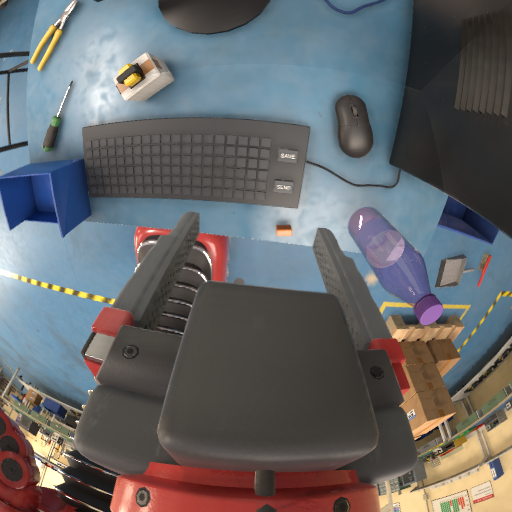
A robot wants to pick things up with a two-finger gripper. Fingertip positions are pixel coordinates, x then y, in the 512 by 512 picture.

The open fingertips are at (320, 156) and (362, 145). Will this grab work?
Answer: No

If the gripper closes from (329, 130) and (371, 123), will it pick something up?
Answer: Yes

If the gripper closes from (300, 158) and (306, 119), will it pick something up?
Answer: No

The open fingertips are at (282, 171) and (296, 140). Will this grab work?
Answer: Yes

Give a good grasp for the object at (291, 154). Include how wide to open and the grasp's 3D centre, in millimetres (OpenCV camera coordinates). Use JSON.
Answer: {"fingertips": [[280, 173], [294, 137]], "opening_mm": 67, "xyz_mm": [52, -167, 381]}

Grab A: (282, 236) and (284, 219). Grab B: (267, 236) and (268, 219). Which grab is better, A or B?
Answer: A

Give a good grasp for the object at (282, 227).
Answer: [[282, 240], [287, 215]]

